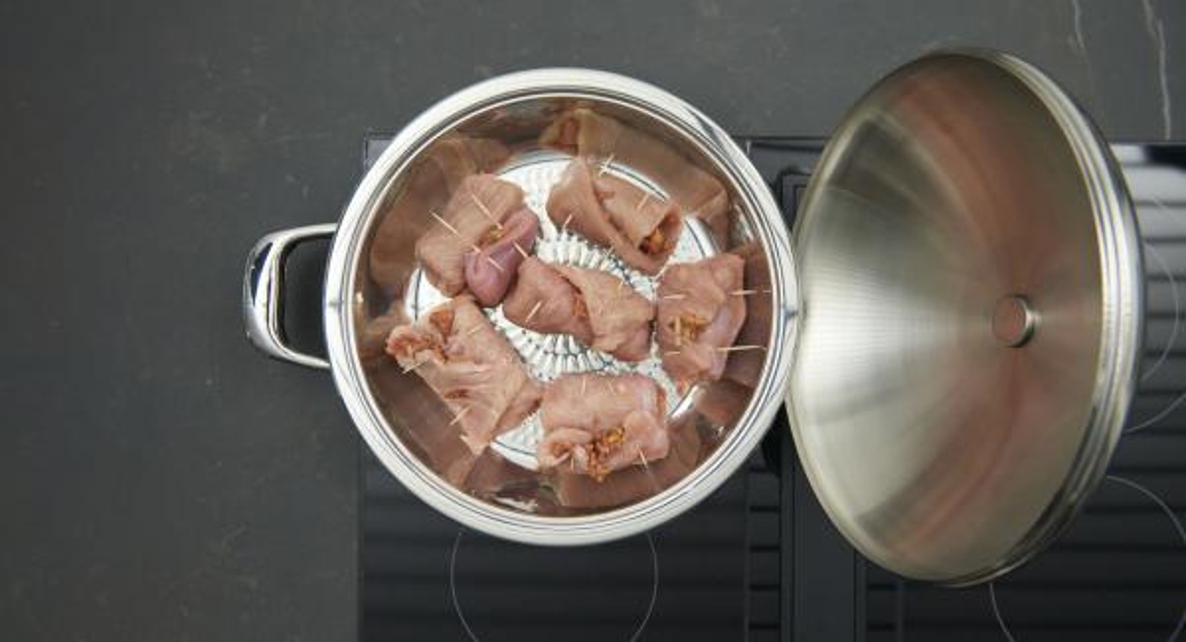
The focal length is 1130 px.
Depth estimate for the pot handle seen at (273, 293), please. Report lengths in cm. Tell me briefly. The camera is separated from the pot handle seen at (273, 293) by 65.6 centimetres.
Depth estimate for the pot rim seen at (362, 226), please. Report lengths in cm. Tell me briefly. The camera is separated from the pot rim seen at (362, 226) by 59.1 centimetres.
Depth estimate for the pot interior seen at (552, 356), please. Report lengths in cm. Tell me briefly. The camera is separated from the pot interior seen at (552, 356) by 68.9 centimetres.
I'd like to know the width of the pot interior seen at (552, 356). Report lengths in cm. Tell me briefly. Edge to edge, the pot interior seen at (552, 356) spans 24.0 centimetres.
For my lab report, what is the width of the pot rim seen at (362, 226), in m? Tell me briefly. The estimated width of the pot rim seen at (362, 226) is 0.247 metres.
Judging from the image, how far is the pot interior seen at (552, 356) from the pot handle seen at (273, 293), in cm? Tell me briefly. Straight-line distance, the pot interior seen at (552, 356) to the pot handle seen at (273, 293): 16.9 centimetres.
